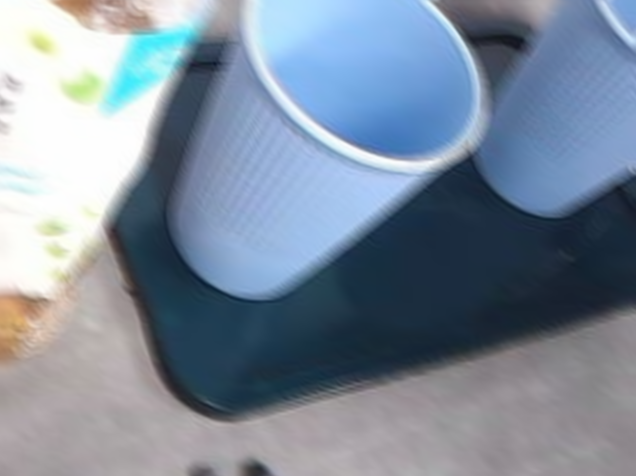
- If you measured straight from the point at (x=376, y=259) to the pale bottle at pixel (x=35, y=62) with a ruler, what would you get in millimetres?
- 230 mm
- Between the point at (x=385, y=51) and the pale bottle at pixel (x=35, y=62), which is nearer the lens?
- the pale bottle at pixel (x=35, y=62)
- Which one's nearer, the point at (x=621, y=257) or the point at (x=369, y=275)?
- the point at (x=369, y=275)
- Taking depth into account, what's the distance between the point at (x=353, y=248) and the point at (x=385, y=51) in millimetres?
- 91 mm
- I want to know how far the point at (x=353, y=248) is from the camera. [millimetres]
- 418 mm
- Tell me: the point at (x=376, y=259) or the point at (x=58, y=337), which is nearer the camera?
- the point at (x=58, y=337)
